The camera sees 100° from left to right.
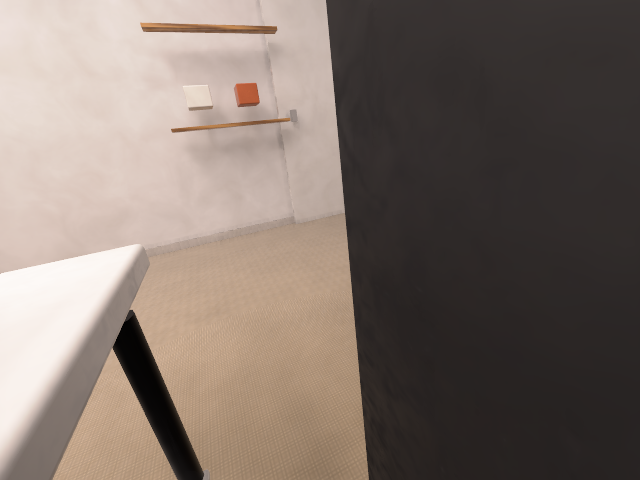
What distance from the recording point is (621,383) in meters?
0.10

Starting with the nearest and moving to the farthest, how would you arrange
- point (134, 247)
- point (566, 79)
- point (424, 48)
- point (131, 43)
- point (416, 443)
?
1. point (566, 79)
2. point (424, 48)
3. point (416, 443)
4. point (134, 247)
5. point (131, 43)

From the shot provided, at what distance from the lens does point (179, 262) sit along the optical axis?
2672 mm

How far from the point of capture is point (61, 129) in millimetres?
2387

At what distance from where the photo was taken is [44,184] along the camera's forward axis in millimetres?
2444

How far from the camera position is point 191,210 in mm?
2988

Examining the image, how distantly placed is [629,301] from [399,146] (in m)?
0.13

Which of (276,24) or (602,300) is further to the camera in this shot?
(276,24)

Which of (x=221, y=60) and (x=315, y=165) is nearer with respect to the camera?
(x=221, y=60)

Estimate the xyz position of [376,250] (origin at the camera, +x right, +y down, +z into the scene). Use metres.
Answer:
(0.049, 0.009, 0.233)

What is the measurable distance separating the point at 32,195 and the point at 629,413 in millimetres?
3623

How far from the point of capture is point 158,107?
261.7 centimetres

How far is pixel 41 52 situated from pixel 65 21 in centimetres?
32.5

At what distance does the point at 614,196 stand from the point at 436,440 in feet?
0.73

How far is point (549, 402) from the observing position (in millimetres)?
124

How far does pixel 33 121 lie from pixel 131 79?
877 mm

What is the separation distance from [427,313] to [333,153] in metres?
3.38

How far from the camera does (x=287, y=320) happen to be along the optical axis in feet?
5.20

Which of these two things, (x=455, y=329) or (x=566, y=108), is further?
(x=455, y=329)

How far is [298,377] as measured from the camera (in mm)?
1190

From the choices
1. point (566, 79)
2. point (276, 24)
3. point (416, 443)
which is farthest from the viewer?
point (276, 24)

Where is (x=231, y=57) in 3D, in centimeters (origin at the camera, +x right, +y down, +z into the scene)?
(-90.8, -187.2, 273.9)

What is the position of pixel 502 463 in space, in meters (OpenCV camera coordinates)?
(0.109, 0.133, 0.159)
